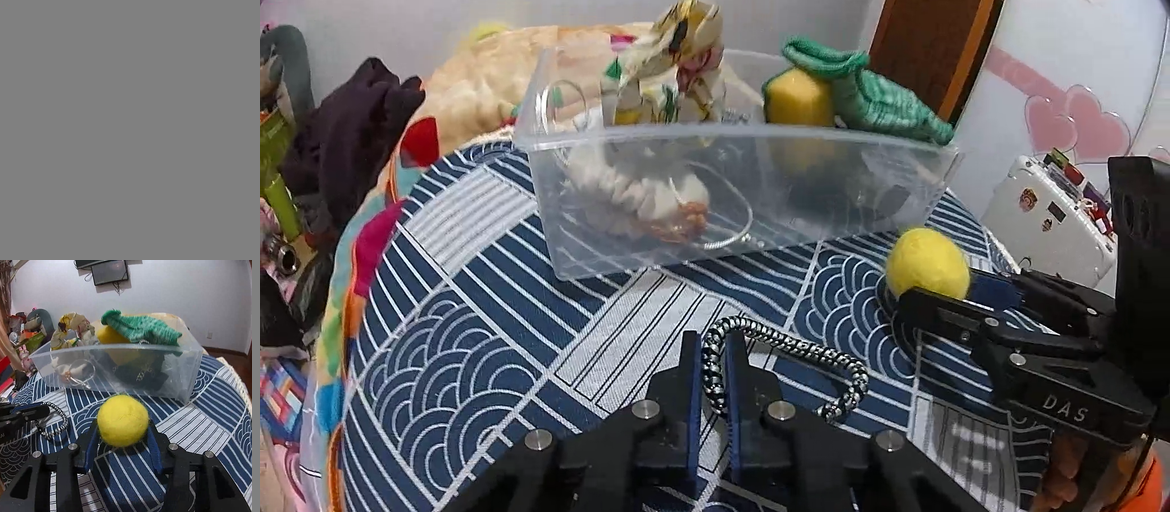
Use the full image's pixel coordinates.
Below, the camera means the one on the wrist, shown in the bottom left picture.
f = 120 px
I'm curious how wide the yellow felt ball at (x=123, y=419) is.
0.043 m
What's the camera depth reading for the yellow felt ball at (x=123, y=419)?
0.092 m
